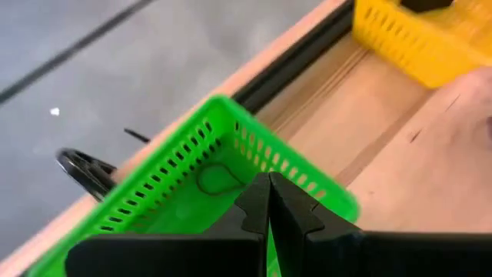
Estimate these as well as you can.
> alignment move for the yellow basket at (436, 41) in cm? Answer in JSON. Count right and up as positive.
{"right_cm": 12.2, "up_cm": 6.1}
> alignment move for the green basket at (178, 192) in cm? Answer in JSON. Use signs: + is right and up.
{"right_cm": -6.5, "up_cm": -5.0}
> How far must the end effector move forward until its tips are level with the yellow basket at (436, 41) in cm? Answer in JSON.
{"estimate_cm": 9.0}
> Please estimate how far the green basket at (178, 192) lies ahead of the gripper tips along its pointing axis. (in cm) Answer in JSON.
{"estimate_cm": 7.3}
